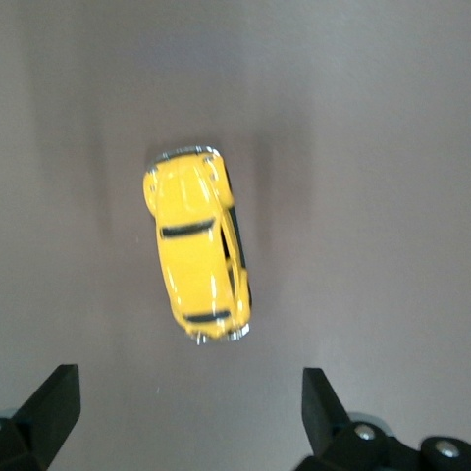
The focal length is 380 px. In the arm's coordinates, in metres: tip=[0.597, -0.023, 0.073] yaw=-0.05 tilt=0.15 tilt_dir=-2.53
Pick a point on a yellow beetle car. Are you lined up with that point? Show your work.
Yellow beetle car: at (189, 200)
Going straight down, the gripper lands at: (208, 328)
Gap right in the picture: about -0.009 m
Gap up in the picture: about 0.071 m
Picture right, in the arm's axes = (cos(yaw), sin(yaw)) = (cos(-0.05), sin(-0.05)) = (0.999, -0.050)
Picture up, in the arm's axes = (-sin(yaw), cos(yaw)) = (0.050, 0.999)
Move = gap right * picture right + gap up * picture up = -0.009 * (0.999, -0.050) + 0.071 * (0.050, 0.999) = (-0.005, 0.071) m
Target = tip + move = (0.597, -0.023) + (-0.005, 0.071) = (0.592, 0.048) m
Length of the move = sqrt((-0.005)^2 + 0.071^2) = 0.071 m
Lined up (within 0.02 m)? 0.071 >= 0.02, so no
